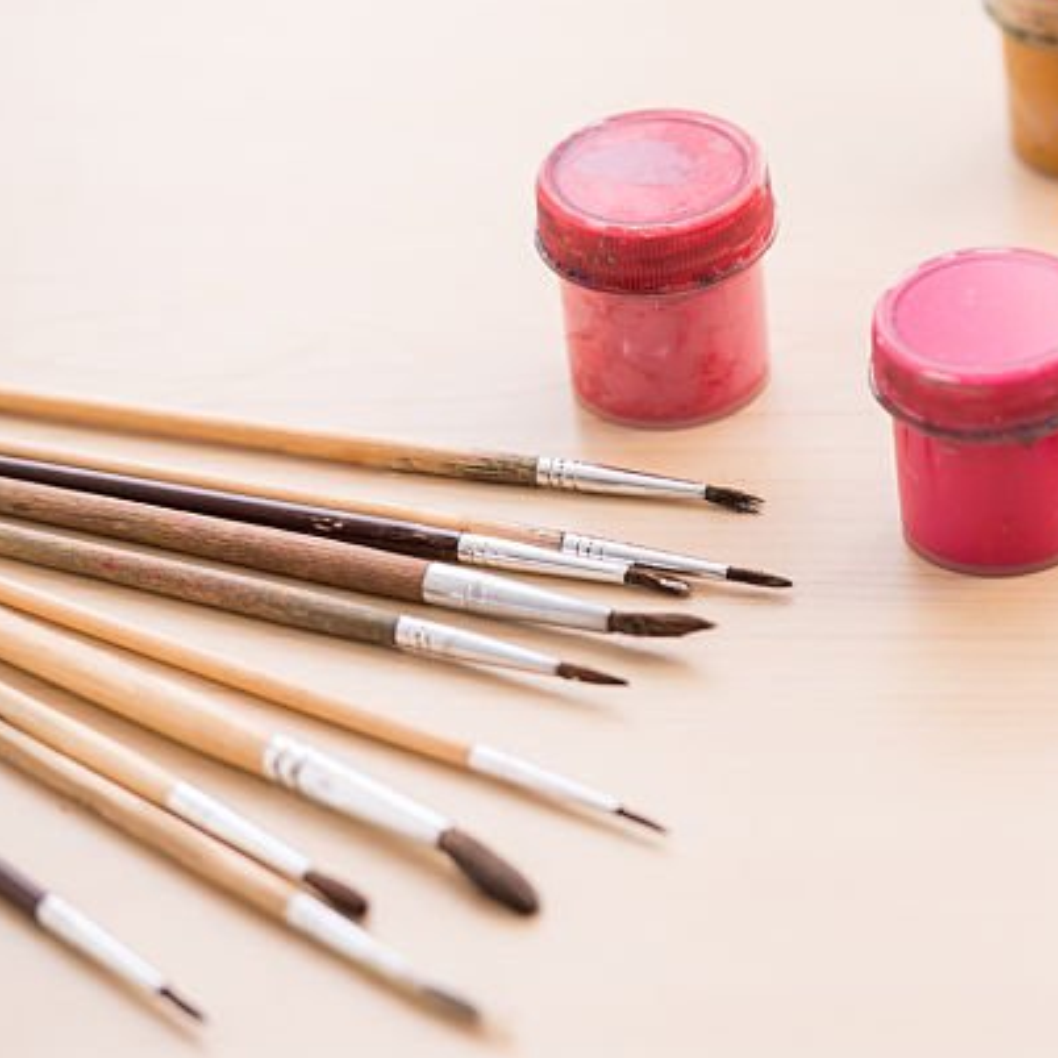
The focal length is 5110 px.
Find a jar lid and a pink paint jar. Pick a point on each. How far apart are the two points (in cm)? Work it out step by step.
Jar lid: pixel (990, 343), depth ~ 71.6 cm
Pink paint jar: pixel (996, 409), depth ~ 71.2 cm
Difference across the image ~ 0.9 cm
Depth difference = 71.6 - 71.2 = 0.4 cm
Distance = sqrt(difference across the image**2 + depth difference**2) = sqrt(0.9**2 + 0.4**2) = 1.0 cm
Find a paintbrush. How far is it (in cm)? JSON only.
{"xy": [219, 432], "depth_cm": 76.0}
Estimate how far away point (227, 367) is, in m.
0.782
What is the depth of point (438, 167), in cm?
82.8
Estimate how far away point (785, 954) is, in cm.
67.4
